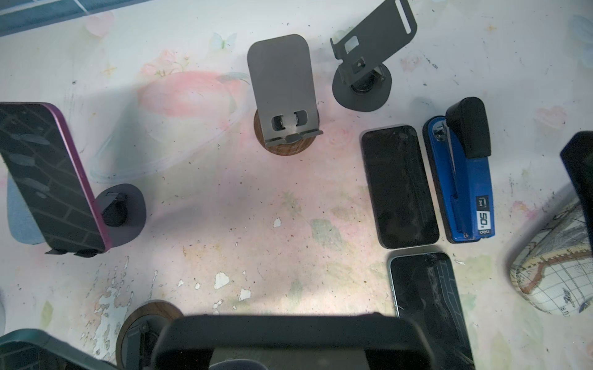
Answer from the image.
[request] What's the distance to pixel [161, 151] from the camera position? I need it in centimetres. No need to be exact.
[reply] About 31 centimetres from the camera.
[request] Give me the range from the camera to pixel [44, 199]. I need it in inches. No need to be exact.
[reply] About 8 inches.
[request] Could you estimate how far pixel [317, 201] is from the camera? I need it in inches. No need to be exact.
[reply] Depth: 11 inches.
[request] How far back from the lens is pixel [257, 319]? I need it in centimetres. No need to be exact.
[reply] I'd estimate 6 centimetres.
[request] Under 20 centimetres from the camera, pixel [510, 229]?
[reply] No
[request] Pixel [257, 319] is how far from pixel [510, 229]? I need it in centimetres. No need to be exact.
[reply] Best guess: 34 centimetres.
